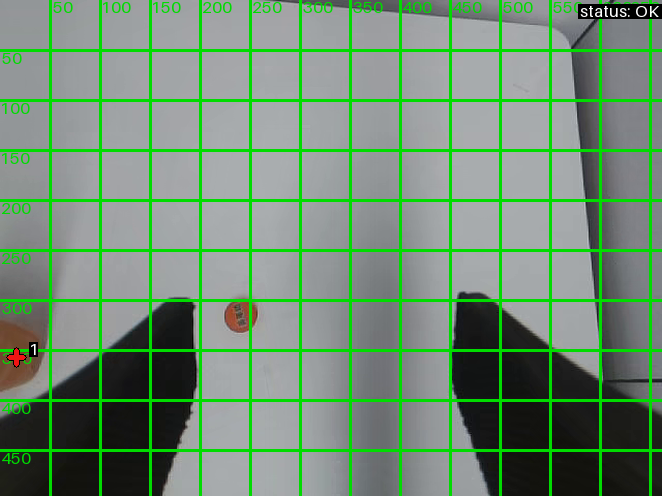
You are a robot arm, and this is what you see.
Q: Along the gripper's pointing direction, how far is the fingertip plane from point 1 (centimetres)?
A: Roughly 24.5 cm ahead of the tips.
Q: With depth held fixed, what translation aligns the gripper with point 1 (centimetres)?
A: 25.1 cm to the left and 19.5 cm down, then it's aligned.
